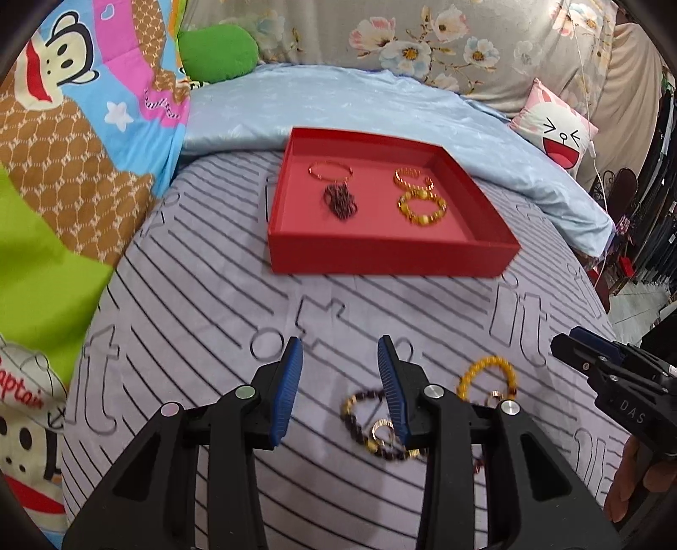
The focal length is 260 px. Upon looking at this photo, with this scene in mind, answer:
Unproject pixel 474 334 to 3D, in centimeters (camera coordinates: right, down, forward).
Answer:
(12.0, 5.2, 20.4)

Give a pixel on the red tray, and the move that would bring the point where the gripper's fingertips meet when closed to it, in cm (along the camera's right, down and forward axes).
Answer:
(393, 253), offset (4.5, -5.2, 7.7)

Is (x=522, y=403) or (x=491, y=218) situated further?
(x=491, y=218)

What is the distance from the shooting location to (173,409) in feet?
0.206

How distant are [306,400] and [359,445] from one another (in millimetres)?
47

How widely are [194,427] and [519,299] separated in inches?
11.90

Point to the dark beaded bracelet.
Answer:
[360,423]

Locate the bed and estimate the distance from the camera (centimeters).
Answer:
[203, 305], 19.2 centimeters

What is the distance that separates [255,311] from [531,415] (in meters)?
0.256

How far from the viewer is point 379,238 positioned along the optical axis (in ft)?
0.632

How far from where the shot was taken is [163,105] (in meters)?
0.330

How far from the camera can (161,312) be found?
0.590ft

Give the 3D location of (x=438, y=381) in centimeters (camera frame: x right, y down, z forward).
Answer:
(7.6, 8.1, 17.5)

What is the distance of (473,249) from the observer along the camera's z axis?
209 mm

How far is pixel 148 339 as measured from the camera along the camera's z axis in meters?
0.163

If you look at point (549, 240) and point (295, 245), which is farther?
point (549, 240)

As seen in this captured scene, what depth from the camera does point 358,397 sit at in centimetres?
16.4

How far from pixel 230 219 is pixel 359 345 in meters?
0.188

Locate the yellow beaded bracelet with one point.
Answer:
[486,374]

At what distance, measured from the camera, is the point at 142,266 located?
0.203 m

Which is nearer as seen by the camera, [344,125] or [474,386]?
[474,386]
